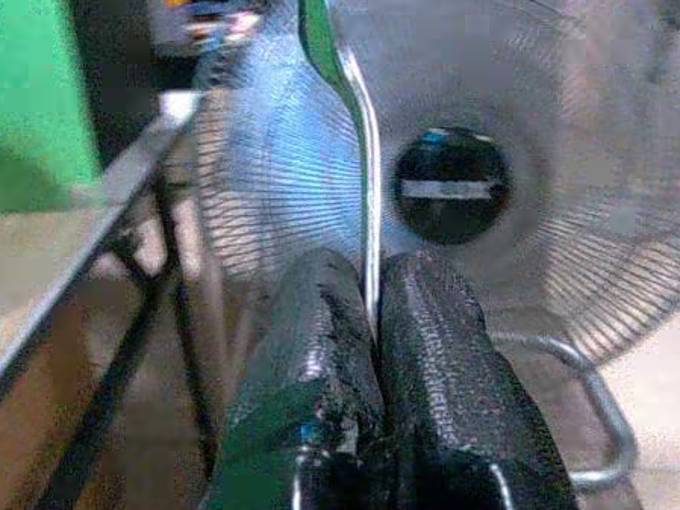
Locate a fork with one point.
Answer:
(335,37)

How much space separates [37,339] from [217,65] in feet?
0.777

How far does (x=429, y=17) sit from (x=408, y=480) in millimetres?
395

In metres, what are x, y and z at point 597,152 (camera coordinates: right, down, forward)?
(0.177, -0.071, 0.426)

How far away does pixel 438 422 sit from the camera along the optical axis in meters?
0.062

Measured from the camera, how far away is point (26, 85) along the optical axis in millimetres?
396

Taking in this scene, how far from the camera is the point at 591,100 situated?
414 millimetres

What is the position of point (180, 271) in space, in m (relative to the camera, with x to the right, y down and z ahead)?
(-0.214, 0.022, 0.822)

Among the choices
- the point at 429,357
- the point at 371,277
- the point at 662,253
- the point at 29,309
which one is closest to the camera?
the point at 429,357

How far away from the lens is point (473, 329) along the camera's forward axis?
75 millimetres

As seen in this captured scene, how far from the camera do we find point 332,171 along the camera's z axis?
1.510 ft

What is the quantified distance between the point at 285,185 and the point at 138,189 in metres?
0.125

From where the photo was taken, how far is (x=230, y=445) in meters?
0.063

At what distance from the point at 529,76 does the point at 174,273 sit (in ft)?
1.775

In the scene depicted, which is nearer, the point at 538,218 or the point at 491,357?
the point at 491,357

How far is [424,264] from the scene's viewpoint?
8.8 centimetres

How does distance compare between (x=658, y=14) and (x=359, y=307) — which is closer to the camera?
(x=359, y=307)

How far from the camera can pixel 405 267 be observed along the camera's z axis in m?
0.087
